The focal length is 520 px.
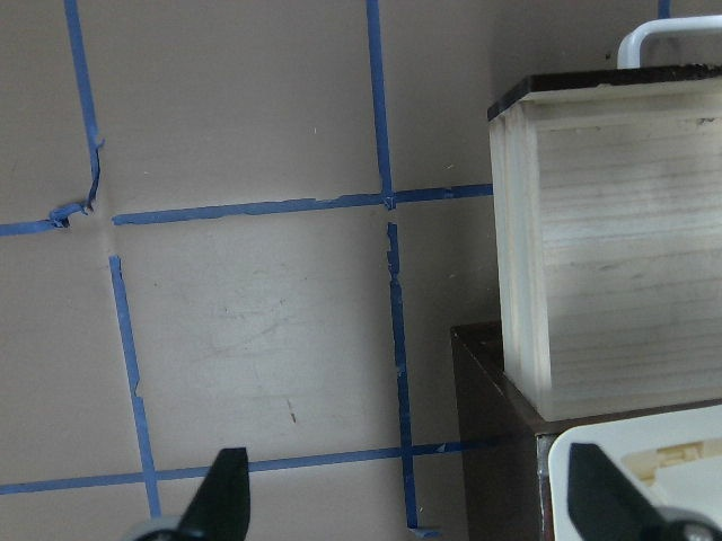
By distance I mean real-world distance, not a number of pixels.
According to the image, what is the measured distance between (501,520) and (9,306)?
439 mm

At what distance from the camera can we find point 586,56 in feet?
1.447

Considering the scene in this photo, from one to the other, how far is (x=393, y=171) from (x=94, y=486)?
1.313ft

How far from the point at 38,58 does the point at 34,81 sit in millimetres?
19

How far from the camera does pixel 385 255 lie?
0.462m

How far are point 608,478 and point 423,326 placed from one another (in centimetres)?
35.1

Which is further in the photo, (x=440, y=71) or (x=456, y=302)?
(x=456, y=302)

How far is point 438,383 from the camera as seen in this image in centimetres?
48.4

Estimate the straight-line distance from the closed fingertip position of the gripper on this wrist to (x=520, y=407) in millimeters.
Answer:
164

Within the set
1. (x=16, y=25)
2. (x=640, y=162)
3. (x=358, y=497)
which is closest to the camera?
(x=640, y=162)

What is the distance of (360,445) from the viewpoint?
0.492m

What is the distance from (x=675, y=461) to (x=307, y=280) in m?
0.305

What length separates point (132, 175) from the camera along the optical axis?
44.2cm

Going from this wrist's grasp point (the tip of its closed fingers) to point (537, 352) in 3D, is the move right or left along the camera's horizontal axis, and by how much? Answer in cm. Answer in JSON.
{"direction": "right", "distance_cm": 8.8}

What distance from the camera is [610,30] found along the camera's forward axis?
17.27 inches

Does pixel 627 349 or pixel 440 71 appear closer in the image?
pixel 627 349

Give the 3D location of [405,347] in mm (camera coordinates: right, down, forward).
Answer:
(38, 69, 477)

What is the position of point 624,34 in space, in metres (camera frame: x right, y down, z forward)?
(0.220, -0.201, 0.440)

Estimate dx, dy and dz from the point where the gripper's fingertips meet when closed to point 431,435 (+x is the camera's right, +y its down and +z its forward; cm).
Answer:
(5.1, 9.6, 33.2)

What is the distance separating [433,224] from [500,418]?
0.608ft

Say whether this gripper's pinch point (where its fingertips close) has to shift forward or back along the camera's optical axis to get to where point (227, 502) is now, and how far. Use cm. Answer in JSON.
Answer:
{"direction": "back", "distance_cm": 3.6}

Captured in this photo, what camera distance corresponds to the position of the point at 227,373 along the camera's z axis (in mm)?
474

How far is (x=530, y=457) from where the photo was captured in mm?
279

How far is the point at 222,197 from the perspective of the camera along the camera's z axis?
44.8 cm

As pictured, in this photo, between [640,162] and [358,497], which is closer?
[640,162]

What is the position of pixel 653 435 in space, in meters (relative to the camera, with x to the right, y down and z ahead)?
(0.139, 0.078, 0.251)

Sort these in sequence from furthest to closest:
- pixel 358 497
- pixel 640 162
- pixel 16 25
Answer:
pixel 358 497 > pixel 16 25 > pixel 640 162
